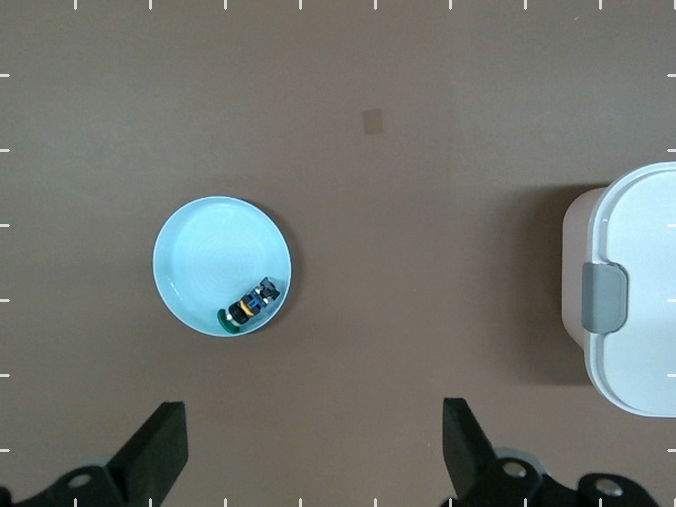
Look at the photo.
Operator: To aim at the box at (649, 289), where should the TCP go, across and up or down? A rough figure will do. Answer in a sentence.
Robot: 28 cm to the right and 0 cm up should do it.
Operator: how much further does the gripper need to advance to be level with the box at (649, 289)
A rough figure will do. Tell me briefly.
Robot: About 22 cm along the axis.
